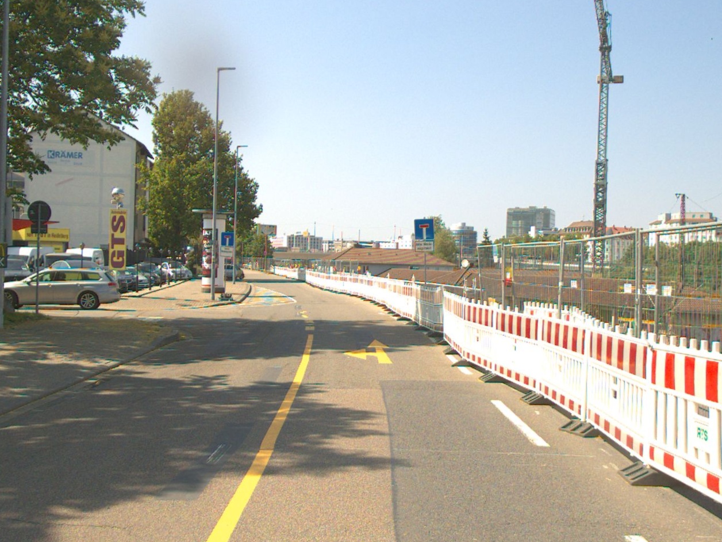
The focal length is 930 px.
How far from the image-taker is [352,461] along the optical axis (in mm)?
7577

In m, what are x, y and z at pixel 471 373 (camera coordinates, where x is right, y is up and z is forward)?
(1.72, -1.53, 14.53)

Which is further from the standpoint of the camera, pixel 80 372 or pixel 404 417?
pixel 80 372

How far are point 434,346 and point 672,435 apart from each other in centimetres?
1251

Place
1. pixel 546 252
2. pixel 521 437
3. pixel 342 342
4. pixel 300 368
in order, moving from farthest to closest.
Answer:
pixel 342 342 → pixel 300 368 → pixel 546 252 → pixel 521 437

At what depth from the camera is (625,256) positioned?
9.71 metres

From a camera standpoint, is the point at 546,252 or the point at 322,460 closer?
the point at 322,460

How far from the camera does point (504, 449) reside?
827cm

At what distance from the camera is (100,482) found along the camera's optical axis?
6.87m

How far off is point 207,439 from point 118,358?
8352mm

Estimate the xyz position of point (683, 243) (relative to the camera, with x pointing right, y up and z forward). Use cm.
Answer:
(294, 24, 844)

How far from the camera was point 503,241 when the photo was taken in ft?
52.4

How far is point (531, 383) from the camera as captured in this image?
12.0 meters

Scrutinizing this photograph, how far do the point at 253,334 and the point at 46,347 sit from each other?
20.7 ft

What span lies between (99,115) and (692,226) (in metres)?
20.6

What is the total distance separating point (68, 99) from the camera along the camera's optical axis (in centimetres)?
2387

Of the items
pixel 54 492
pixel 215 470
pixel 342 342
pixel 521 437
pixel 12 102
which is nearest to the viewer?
pixel 54 492

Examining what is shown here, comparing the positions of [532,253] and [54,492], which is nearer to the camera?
[54,492]

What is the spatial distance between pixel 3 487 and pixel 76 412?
3729mm

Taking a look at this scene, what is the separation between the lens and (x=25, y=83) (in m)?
23.1

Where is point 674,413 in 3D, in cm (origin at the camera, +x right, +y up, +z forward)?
(233, -101, 690)

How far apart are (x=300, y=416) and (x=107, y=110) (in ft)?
57.5

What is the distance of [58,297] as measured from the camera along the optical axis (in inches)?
1333
